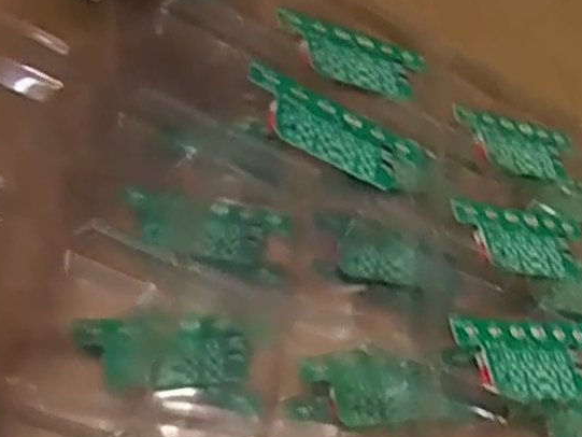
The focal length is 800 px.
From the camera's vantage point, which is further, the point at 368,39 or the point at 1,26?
the point at 368,39

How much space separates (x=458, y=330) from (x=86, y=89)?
1.000ft

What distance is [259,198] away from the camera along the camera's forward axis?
68.7cm

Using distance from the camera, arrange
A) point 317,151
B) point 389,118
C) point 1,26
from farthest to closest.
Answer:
point 389,118
point 317,151
point 1,26

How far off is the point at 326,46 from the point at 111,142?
6.83 inches

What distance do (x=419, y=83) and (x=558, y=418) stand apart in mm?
296

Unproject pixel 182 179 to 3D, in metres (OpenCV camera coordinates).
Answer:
(-0.088, -0.032, 0.662)

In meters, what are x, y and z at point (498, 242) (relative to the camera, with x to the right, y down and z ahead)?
(0.149, 0.017, 0.561)

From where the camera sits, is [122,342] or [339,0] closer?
[122,342]

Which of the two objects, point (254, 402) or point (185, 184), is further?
point (185, 184)

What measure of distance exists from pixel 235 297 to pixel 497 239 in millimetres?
203

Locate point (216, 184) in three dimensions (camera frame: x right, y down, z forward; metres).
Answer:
(-0.061, -0.028, 0.672)

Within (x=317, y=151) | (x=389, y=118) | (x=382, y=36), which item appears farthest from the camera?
(x=382, y=36)

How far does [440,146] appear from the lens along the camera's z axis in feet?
1.947

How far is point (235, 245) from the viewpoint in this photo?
0.633m

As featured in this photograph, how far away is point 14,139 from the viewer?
20.64 inches

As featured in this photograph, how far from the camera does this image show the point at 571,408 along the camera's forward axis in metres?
0.556

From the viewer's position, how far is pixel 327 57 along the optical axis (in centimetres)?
57.8

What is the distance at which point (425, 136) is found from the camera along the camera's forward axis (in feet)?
1.930

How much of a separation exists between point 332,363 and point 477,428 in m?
0.111

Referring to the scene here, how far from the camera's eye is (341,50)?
592mm

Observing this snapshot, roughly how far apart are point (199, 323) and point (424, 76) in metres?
0.279

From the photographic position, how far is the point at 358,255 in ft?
2.080
